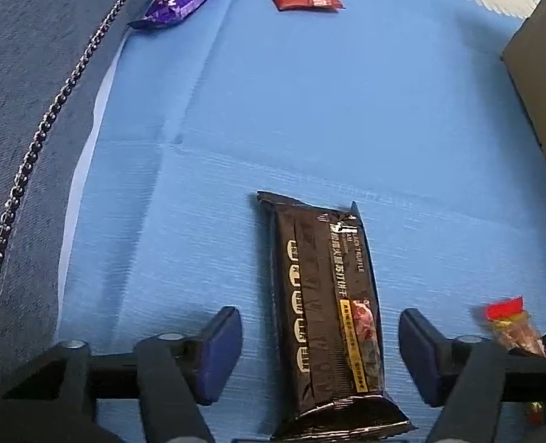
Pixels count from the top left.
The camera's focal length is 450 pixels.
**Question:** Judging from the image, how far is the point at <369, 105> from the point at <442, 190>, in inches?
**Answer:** It's about 3.0 inches.

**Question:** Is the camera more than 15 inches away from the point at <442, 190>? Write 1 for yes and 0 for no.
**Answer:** 0

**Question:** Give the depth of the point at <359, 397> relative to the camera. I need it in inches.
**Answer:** Roughly 6.3 inches from the viewpoint.

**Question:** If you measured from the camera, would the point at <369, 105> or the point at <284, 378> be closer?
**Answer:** Looks like the point at <284, 378>.

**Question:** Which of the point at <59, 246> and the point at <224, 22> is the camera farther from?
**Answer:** The point at <224, 22> is further away.

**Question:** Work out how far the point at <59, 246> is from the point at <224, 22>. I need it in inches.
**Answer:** I get 8.2 inches.

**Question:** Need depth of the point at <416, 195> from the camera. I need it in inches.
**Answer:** Close to 9.9 inches.

